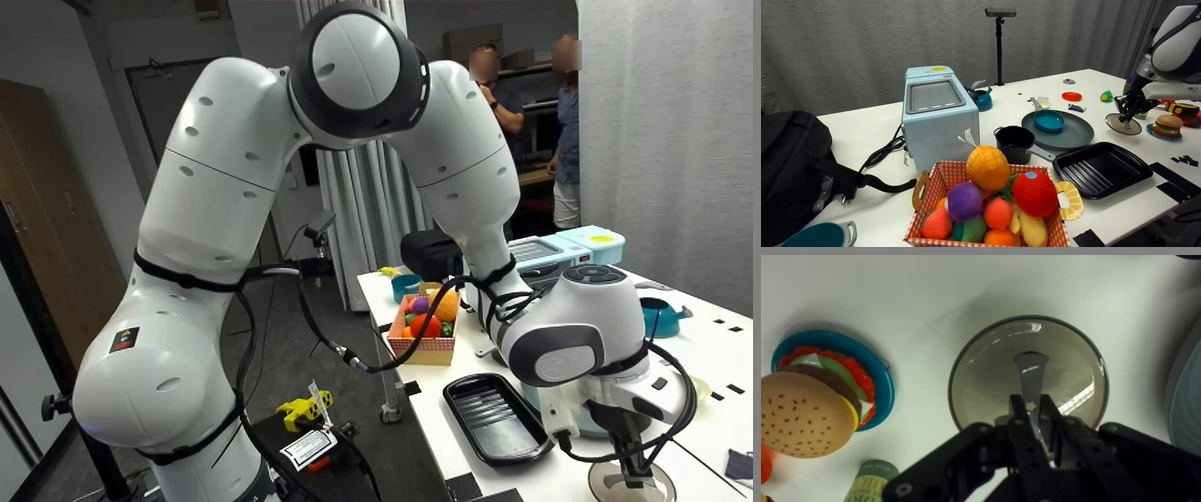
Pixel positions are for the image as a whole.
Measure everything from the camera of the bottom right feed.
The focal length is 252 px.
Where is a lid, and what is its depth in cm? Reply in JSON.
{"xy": [1008, 373], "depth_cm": 17.1}
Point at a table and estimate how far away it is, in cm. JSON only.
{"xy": [922, 358], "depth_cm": 21.7}
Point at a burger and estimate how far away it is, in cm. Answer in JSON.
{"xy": [806, 409], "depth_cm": 16.2}
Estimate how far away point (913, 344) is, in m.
0.210
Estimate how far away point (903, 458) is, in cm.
27.6
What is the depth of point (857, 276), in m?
0.184
